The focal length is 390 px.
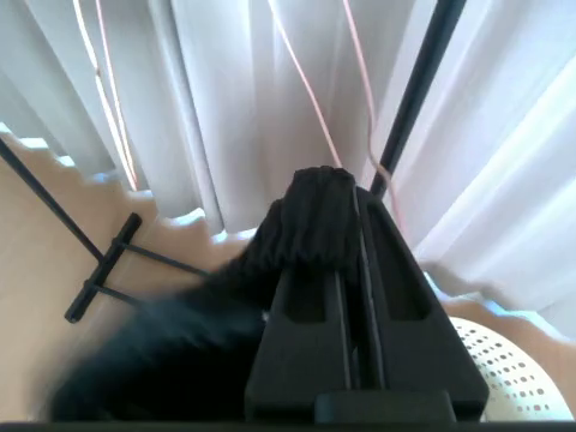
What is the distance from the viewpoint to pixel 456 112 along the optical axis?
0.729 meters

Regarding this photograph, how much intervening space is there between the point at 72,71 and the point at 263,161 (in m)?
0.505

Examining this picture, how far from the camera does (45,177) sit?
1580 mm

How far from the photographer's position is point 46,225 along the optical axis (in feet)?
4.883

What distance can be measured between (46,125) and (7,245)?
488 mm

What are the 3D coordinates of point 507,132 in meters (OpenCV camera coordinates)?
(0.418, -0.159, 0.713)

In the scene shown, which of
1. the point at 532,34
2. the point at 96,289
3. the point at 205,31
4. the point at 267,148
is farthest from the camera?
the point at 96,289

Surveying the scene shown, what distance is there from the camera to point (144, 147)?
1144 mm

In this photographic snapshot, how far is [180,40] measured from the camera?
75.1 centimetres

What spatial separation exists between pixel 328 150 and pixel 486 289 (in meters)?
0.797

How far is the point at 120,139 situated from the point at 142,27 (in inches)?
14.61

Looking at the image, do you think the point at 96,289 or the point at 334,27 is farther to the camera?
the point at 96,289

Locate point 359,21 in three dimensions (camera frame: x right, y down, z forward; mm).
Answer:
(119, -321, 632)

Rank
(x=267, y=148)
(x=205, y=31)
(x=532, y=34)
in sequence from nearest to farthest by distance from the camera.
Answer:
(x=532, y=34) < (x=205, y=31) < (x=267, y=148)

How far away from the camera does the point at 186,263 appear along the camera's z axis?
141.5 centimetres

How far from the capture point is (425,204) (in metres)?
1.002

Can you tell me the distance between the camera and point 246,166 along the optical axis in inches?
43.62

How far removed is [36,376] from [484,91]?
4.635ft

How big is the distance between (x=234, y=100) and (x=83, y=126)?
60.3 centimetres

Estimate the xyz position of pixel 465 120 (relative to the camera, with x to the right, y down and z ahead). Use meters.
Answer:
(0.344, -0.185, 0.730)

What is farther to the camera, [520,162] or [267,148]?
[267,148]

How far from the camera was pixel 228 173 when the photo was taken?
1.125 m

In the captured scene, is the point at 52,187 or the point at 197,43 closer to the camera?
the point at 197,43
